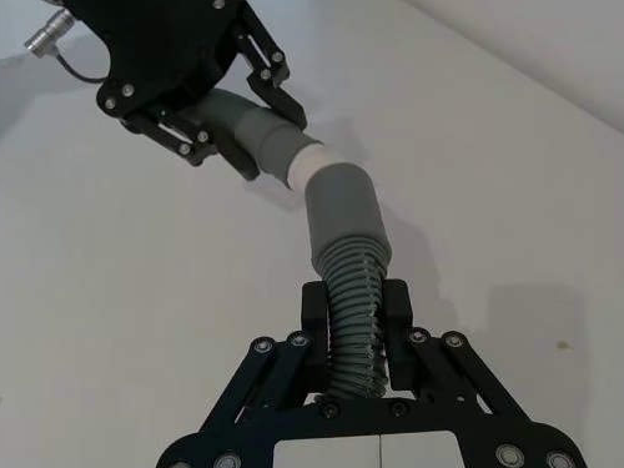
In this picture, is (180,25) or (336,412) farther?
(180,25)

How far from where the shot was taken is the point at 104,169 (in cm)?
46.7

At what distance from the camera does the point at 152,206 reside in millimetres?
416

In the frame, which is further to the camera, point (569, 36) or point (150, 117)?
point (569, 36)

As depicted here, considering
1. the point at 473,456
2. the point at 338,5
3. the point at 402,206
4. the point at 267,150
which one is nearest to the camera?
the point at 473,456

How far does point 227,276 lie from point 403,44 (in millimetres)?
310

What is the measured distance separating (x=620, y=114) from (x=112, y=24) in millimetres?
352

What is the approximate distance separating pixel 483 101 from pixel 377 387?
326 mm

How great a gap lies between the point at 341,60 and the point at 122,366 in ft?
1.168

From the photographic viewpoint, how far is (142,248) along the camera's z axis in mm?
387

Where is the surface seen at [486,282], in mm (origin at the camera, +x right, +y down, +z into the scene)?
(105, 29, 289)

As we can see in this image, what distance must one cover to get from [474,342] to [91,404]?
0.235 metres

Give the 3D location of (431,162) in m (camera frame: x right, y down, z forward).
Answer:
(0.091, -0.054, 0.372)

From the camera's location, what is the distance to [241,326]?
316 mm

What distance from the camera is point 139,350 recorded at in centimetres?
32.6

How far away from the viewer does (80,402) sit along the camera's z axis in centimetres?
31.2

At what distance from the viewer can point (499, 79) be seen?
0.424 meters

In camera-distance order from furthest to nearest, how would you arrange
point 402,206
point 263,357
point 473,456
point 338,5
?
1. point 338,5
2. point 402,206
3. point 263,357
4. point 473,456

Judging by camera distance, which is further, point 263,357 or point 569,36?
point 569,36

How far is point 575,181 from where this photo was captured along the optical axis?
322mm

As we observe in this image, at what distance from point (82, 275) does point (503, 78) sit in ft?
1.267

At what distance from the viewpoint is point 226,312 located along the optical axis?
0.326m

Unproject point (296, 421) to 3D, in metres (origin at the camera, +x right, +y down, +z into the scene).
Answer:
(-0.004, 0.045, 0.118)
